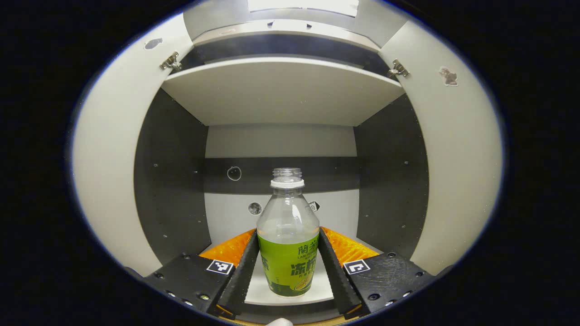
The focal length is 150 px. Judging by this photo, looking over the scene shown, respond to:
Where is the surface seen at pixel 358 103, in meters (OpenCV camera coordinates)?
(0.155, -0.168, 0.291)

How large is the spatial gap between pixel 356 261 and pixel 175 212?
31.8cm

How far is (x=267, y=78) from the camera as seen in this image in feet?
0.684

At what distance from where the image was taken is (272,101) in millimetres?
291

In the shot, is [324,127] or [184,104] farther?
[324,127]

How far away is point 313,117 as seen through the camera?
38.5cm

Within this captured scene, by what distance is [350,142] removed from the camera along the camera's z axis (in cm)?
44.6

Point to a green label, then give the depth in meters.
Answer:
(287, 248), 0.104 meters

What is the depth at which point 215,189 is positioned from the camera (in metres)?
0.365

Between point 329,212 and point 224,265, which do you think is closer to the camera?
point 224,265

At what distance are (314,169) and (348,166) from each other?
0.113m

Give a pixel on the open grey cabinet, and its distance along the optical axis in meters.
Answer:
(281, 91), 0.252 meters

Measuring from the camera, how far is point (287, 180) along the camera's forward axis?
4.86 inches

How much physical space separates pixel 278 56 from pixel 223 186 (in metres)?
0.425

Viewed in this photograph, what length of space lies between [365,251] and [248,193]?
34.5cm

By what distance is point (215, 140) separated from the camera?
38.0 centimetres

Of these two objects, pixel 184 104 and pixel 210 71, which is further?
pixel 184 104

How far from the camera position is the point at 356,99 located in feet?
0.905

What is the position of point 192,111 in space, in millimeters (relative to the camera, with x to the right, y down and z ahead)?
(-244, -151, 270)
